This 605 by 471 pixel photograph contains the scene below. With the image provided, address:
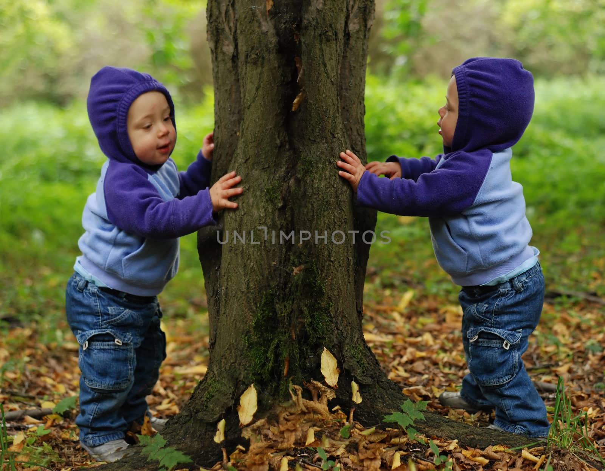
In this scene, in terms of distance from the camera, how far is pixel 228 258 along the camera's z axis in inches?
101

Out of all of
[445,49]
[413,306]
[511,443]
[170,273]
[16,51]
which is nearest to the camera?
[511,443]

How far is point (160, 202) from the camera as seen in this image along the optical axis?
2.66 meters

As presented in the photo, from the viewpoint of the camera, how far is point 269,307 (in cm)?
248

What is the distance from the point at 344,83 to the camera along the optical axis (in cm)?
272

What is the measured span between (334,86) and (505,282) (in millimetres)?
1307

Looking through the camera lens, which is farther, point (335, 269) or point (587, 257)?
point (587, 257)

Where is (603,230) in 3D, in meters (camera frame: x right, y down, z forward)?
(3.96, -0.07, 7.20)

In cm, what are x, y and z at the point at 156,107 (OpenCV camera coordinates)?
(-75, -66, 282)

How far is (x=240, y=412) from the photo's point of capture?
7.79 feet

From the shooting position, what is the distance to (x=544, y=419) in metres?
2.77

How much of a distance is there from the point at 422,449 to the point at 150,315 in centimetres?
163

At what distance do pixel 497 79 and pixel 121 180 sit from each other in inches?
74.3

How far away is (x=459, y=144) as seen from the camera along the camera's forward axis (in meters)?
2.76

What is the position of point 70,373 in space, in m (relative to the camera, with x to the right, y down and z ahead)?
(-1.81, 1.08, 4.27)

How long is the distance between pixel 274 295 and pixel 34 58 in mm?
18690

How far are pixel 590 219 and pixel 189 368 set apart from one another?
6.03m

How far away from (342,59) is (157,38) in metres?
9.58

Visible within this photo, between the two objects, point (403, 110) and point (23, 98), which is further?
point (23, 98)

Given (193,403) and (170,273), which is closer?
(193,403)

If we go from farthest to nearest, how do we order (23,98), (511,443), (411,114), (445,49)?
(23,98), (445,49), (411,114), (511,443)

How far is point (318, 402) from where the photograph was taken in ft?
7.86

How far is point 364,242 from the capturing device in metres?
2.82
